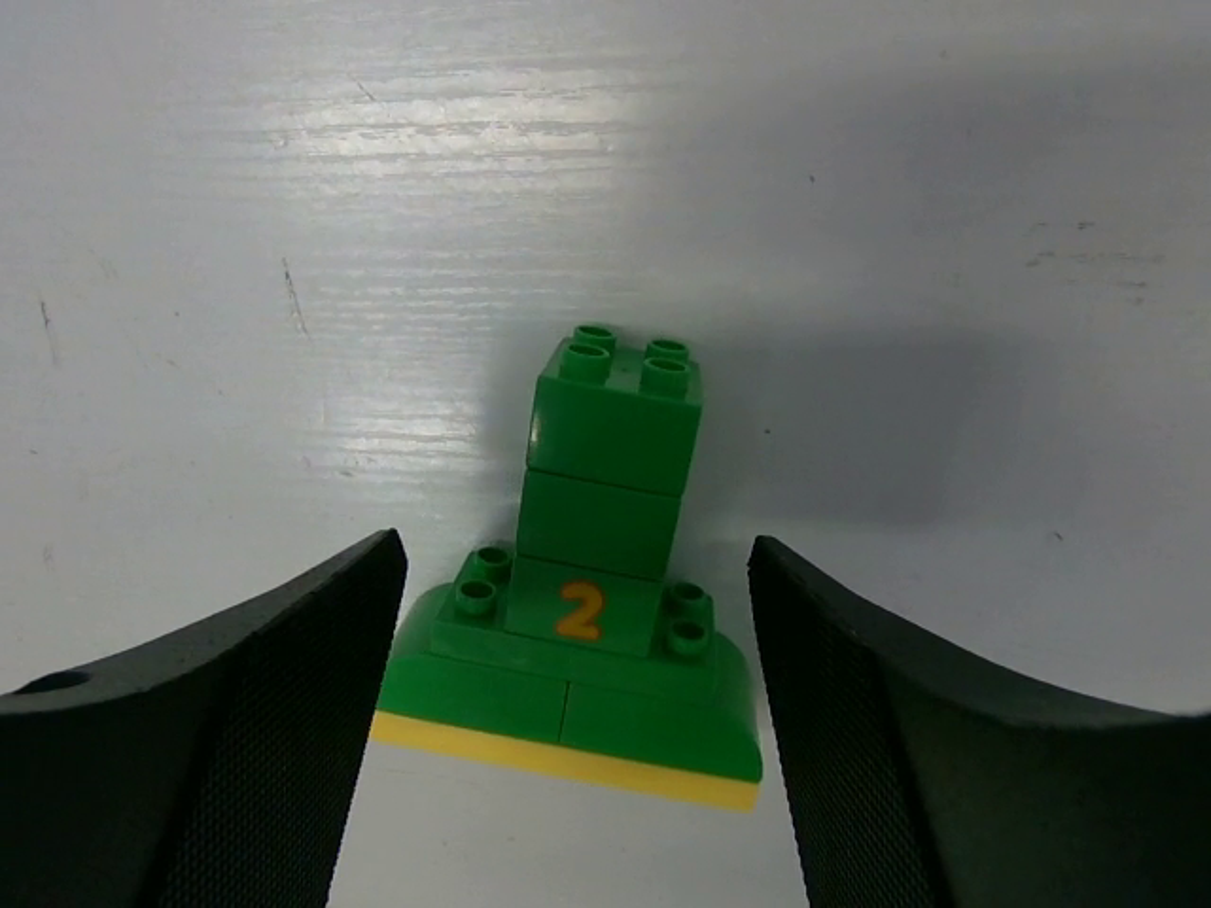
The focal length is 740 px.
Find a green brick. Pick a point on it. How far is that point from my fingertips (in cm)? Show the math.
Where the fingertips would meet: at (573, 547), depth: about 14.9 cm
Green brick: at (615, 417), depth: about 13.6 cm
Forward = object depth - fingertip depth = 13.6 - 14.9 = -1.3 cm
Right of the fingertips: about 0.8 cm
Down from the fingertips: about -2.5 cm
Total distance = sqrt(forward^2 + right^2 + down^2) = sqrt((-1.3)^2 + 0.8^2 + (-2.5)^2) = 2.9 cm
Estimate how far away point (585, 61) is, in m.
0.143
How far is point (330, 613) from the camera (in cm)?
11.2
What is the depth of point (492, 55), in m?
0.144
